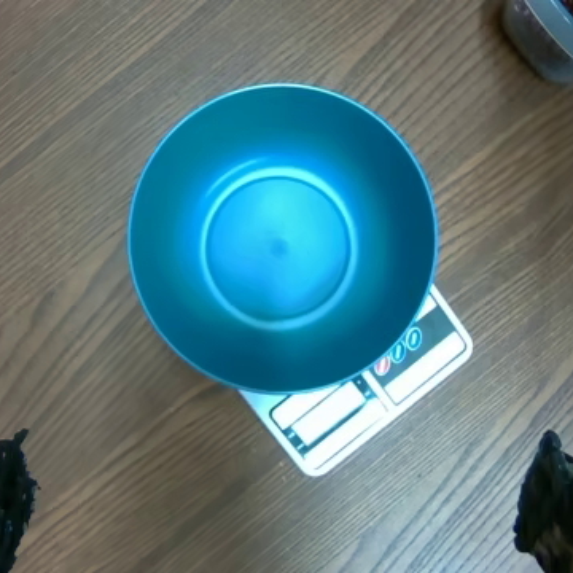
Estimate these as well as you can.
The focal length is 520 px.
How far must I translate sideways so my jaws align with the white scale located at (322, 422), in mm? No need to be exact. Number only. Use signs: + is left.
-27
Robot, how far forward along the gripper's axis is the light blue bowl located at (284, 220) from your fingertips, in mm? No need to be exact. Number only.
256
How far ahead of the fingertips is the white scale, measured along the gripper's pointing direction, in mm? No need to be exact. Number only.
213
